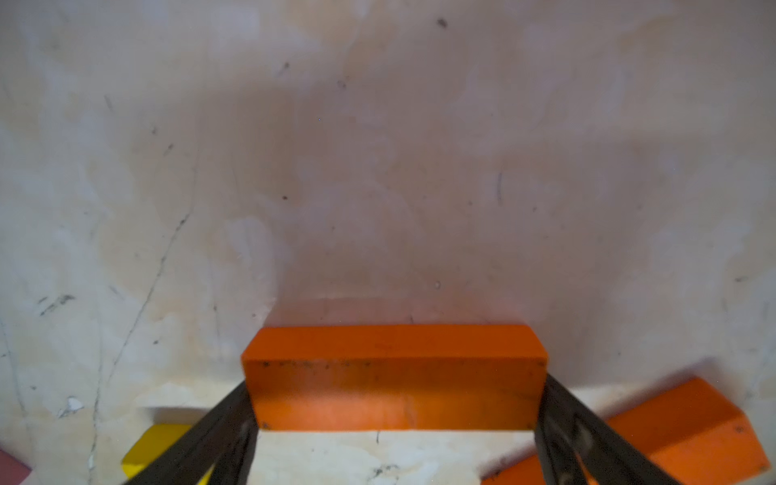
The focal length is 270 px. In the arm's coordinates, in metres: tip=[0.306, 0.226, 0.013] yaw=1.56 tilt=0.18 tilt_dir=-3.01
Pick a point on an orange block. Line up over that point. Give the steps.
Orange block: at (394, 378)
Where the gripper would land: (390, 395)
Offset right in the image: about 0.002 m
Offset up in the image: about 0.019 m
Image right, in the arm's axes = (cos(yaw), sin(yaw)) = (cos(1.56), sin(1.56)) = (0.011, 1.000)
Image up, in the arm's axes = (-sin(yaw), cos(yaw)) = (-1.000, 0.011)
Move = offset right * image right + offset up * image up = 0.002 * (0.011, 1.000) + 0.019 * (-1.000, 0.011) = (-0.019, 0.002) m
Goal = tip + move = (0.306, 0.226) + (-0.019, 0.002) = (0.287, 0.228) m
Length of the move = sqrt((-0.019)^2 + 0.002^2) = 0.019 m
Lined up already (within 0.02 m)? 0.019 < 0.02, so yes
